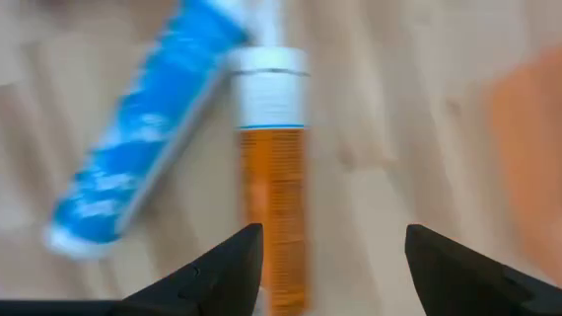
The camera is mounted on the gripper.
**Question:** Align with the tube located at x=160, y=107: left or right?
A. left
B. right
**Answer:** A

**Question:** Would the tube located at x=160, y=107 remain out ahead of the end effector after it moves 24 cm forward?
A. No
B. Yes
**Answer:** A

